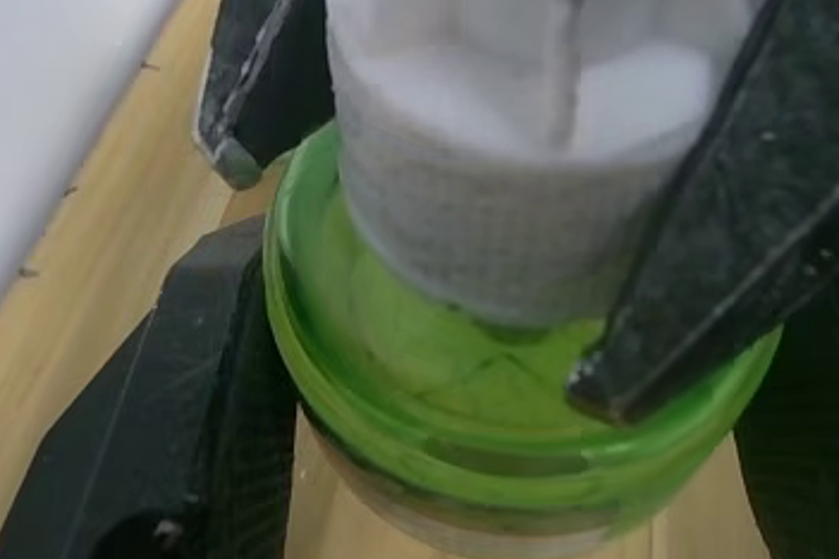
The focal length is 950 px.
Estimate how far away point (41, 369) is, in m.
0.260
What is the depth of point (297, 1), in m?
0.067
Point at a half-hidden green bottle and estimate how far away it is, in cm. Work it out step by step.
Location: (441, 412)
Edges: (266, 282), (687, 477)
Apparent span = √((687 − 266)² + (477 − 282)²) = 464 px
Real span ≈ 3.4 cm
Distance from the camera = focal length × real span ÷ apparent span = 950 × 3.4 ÷ 464 = 7.0 cm
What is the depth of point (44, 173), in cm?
30.0
